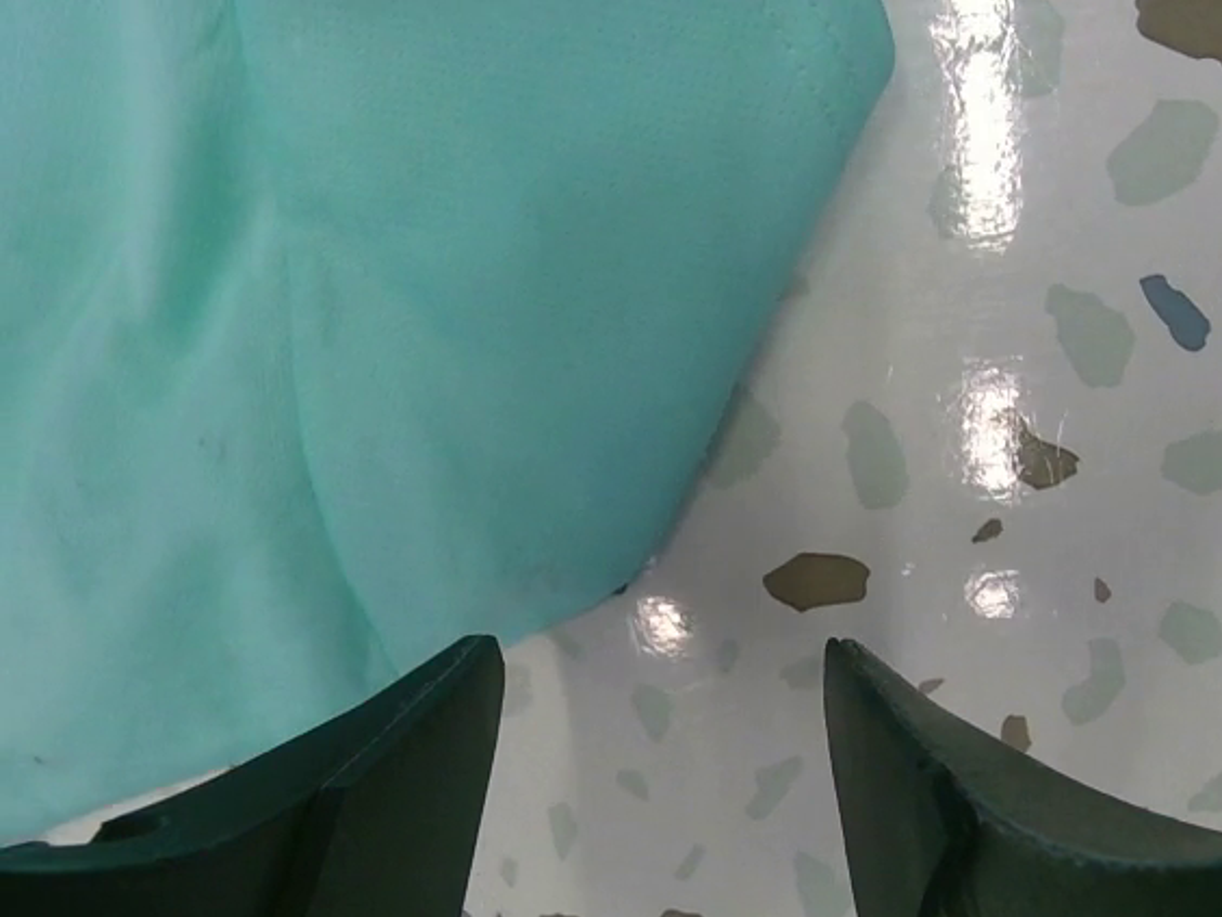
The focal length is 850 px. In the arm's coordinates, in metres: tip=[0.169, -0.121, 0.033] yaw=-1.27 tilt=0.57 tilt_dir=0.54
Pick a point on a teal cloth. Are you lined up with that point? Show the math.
Teal cloth: pixel (393, 282)
Going straight down, the gripper lands at: (684, 598)
Gap right in the image ≈ -0.056 m
Gap up in the image ≈ 0.062 m
Image right, in the arm's axes = (cos(yaw), sin(yaw)) = (cos(-1.27), sin(-1.27)) = (0.296, -0.955)
Image up, in the arm's axes = (-sin(yaw), cos(yaw)) = (0.955, 0.296)
Move = gap right × image right + gap up × image up = -0.056 × (0.296, -0.955) + 0.062 × (0.955, 0.296) = (0.043, 0.072) m
New position = tip + move = (0.169, -0.121) + (0.043, 0.072) = (0.212, -0.049) m
Distance to move = √(0.043² + 0.072²) = 0.084 m
Lined up (within 0.02 m)? 0.084 ≥ 0.02, so no
